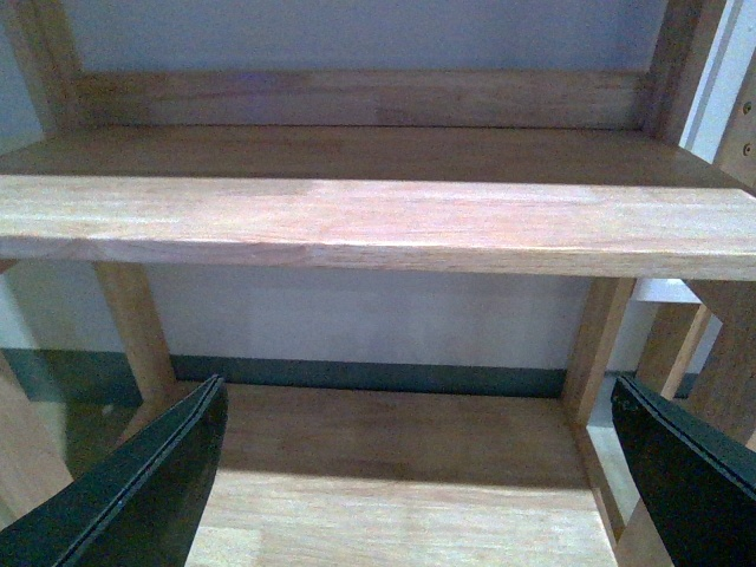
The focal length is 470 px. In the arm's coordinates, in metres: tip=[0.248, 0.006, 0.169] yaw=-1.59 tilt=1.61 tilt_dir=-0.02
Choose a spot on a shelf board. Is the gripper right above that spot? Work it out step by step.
Shelf board: at (356, 217)
Where the gripper would land: (413, 555)
Offset right in the picture: about -0.025 m
Offset up in the picture: about 0.220 m
Picture right, in the arm's axes = (cos(yaw), sin(yaw)) = (cos(-1.59), sin(-1.59)) = (-0.019, -1.000)
Picture up, in the arm's axes = (-sin(yaw), cos(yaw)) = (1.000, -0.019)
Move = offset right * picture right + offset up * picture up = -0.025 * (-0.019, -1.000) + 0.220 * (1.000, -0.019) = (0.220, 0.021) m
Goal = tip + move = (0.248, 0.006) + (0.220, 0.021) = (0.468, 0.027) m
Distance to move = sqrt(0.220^2 + 0.021^2) = 0.221 m
Lined up (within 0.02 m)? 0.221 >= 0.02, so no
